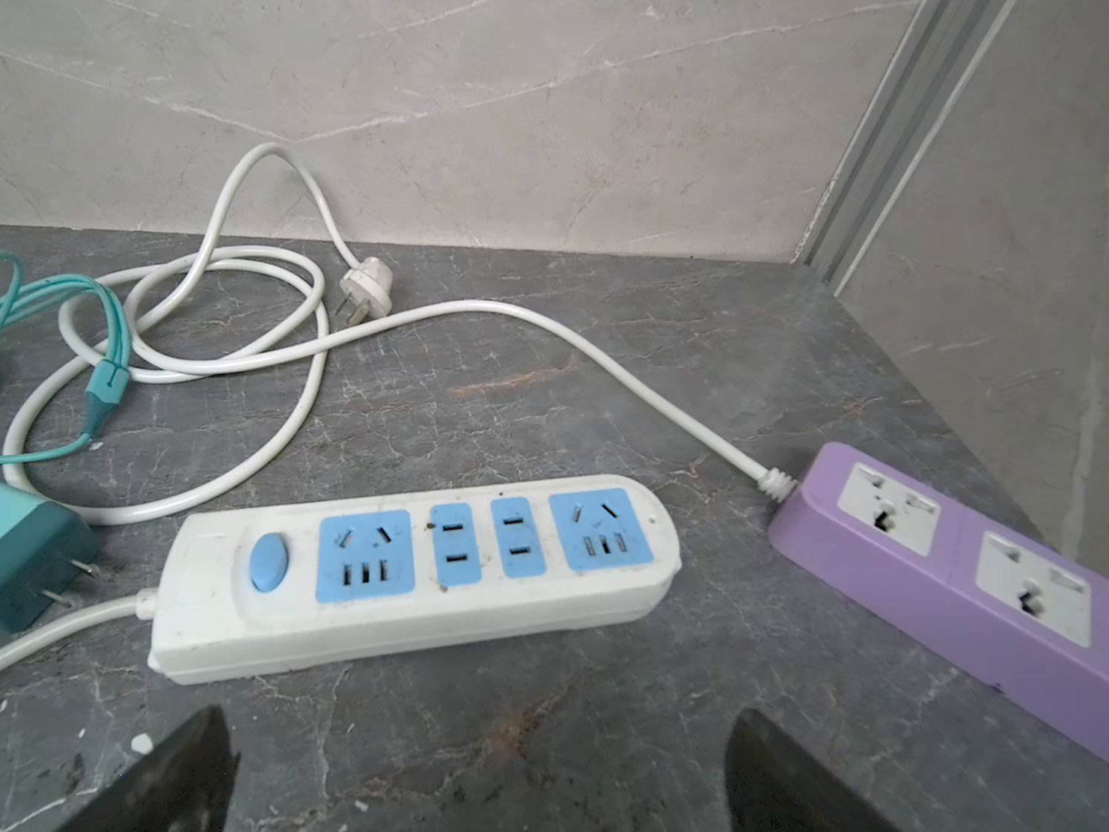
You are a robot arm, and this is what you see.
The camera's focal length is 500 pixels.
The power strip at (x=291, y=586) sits 177 mm from the camera.
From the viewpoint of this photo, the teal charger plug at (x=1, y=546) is 181 mm away.
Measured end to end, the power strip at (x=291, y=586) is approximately 190 mm.
